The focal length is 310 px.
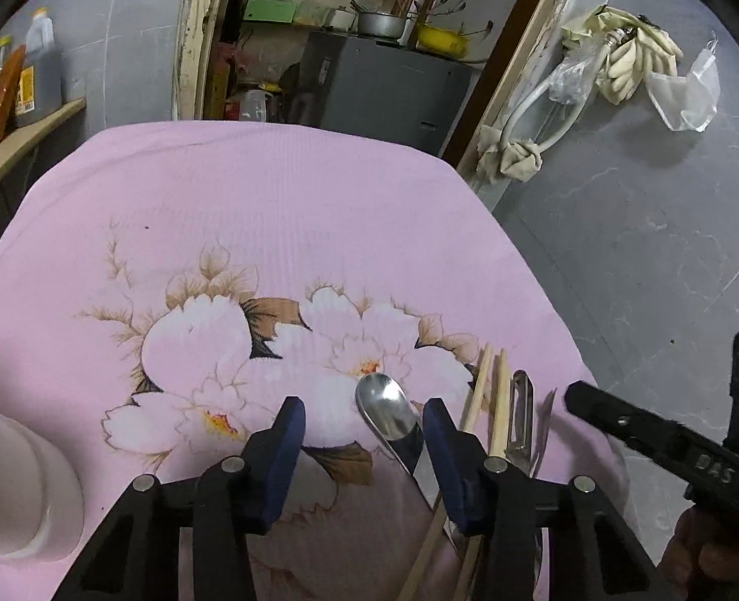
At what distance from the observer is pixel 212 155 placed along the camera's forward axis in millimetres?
217

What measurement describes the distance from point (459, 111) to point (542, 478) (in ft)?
3.924

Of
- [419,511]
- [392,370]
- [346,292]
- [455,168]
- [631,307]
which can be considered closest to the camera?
[419,511]

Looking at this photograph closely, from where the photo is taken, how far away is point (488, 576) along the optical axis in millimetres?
37

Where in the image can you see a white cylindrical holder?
(18, 485)

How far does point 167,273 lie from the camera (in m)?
0.137

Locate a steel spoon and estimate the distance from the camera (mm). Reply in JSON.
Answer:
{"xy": [384, 403], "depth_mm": 130}

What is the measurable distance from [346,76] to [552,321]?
0.912 meters

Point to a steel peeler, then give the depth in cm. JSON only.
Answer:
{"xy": [519, 409], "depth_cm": 14.8}

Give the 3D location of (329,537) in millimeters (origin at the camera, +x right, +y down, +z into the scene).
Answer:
(-14, 82, 86)

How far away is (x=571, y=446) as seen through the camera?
14.5cm

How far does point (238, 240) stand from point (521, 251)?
0.782 metres

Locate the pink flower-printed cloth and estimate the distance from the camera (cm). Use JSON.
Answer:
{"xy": [277, 215], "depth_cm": 19.3}

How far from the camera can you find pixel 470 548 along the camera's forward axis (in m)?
0.092

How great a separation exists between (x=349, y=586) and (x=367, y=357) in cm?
10.2

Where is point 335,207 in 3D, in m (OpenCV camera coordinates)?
(-0.024, -0.067, 0.219)

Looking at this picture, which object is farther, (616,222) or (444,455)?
(616,222)

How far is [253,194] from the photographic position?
20.0cm

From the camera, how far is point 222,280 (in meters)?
0.145

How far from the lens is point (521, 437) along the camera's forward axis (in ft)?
0.444

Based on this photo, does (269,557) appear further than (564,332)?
No
